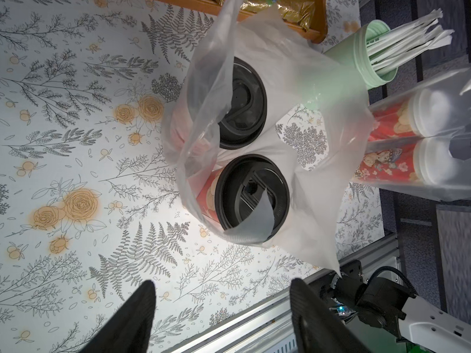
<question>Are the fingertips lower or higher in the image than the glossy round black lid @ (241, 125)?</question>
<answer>lower</answer>
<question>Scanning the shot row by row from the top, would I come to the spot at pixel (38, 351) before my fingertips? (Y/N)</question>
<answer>N</answer>
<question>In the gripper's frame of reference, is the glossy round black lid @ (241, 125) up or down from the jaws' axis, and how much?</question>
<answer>up: 4.1 centimetres</answer>
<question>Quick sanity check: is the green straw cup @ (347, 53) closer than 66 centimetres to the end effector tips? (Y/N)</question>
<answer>Y</answer>
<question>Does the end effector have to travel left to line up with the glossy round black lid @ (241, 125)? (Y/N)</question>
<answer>N</answer>
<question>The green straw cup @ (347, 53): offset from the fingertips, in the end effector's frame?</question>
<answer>right: 23.2 centimetres / up: 11.1 centimetres / forward: 35.1 centimetres</answer>
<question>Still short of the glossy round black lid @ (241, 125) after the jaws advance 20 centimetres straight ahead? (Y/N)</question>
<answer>N</answer>
